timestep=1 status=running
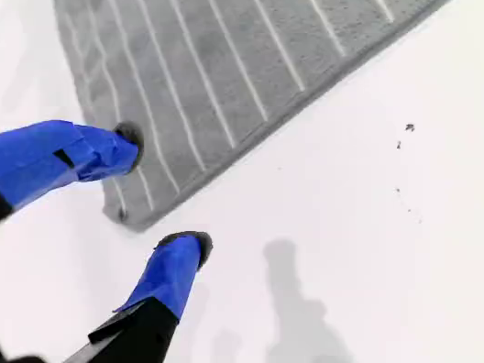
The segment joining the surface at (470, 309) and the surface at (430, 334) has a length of 0.7 in.
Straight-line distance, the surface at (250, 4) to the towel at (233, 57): 1.1 in.
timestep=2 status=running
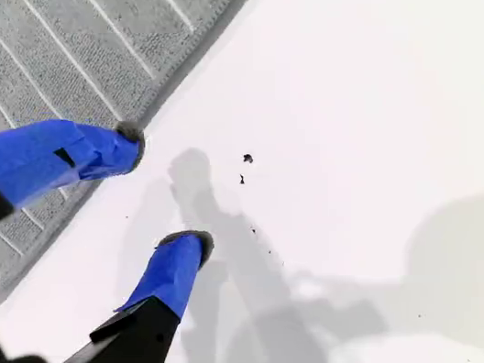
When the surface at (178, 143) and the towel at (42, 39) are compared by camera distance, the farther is the towel at (42, 39).
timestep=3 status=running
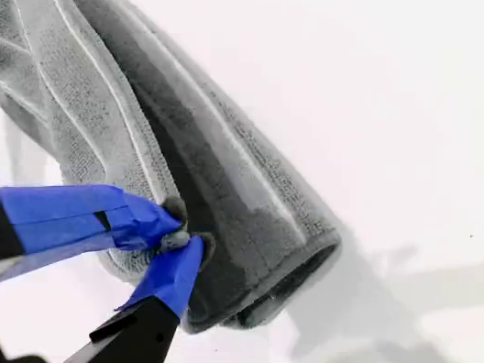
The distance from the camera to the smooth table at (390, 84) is 6.4 in.
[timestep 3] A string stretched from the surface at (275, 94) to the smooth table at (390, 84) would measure 1.9 in.
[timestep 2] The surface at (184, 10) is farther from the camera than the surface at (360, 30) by 1.0 in.
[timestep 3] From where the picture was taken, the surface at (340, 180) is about 7.0 in away.
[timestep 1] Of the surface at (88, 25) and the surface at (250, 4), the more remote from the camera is the surface at (88, 25).
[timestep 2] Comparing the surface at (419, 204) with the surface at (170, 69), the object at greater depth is the surface at (170, 69).
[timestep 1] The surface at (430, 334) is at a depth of 6.3 in.
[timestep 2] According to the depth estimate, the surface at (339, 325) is 5.8 in from the camera.
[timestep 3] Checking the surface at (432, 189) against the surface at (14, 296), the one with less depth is the surface at (432, 189).
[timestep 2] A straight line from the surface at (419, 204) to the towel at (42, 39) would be 7.1 in long.
